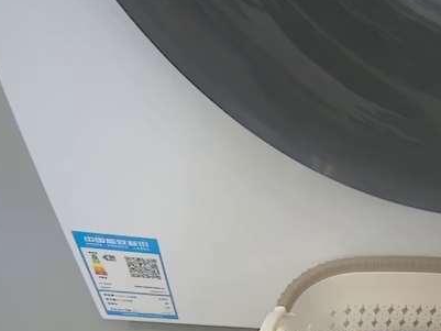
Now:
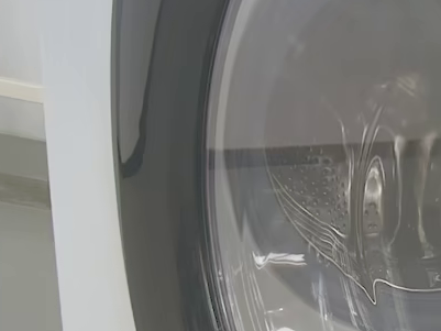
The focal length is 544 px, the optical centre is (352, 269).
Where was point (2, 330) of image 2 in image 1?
out of view
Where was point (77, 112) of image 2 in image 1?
out of view
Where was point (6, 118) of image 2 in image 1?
out of view
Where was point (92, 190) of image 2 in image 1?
out of view
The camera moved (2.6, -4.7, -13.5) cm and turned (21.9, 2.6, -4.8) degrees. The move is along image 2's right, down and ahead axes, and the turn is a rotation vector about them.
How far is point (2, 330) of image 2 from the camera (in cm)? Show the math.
In image 1: out of view, so can't triangulate
Depth ≈ 79.2 cm
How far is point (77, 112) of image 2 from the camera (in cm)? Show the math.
In image 1: out of view, so can't triangulate
Depth ≈ 38.0 cm
